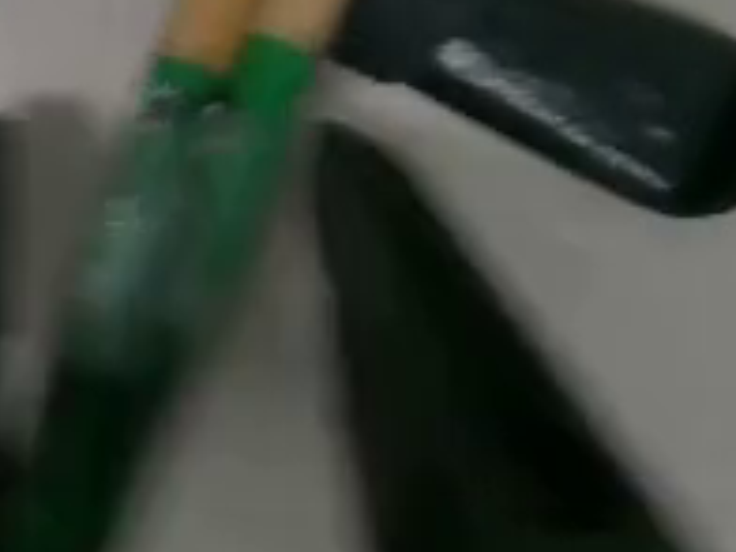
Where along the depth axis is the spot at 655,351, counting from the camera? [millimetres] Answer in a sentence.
I'd estimate 146 millimeters.
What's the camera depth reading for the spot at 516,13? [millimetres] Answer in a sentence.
It's roughly 132 millimeters from the lens.
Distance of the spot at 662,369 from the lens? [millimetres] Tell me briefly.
Maybe 146 millimeters.
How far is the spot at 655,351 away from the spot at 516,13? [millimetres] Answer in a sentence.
It's about 41 millimeters.
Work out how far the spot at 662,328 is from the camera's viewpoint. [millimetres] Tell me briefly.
About 146 millimeters from the camera.
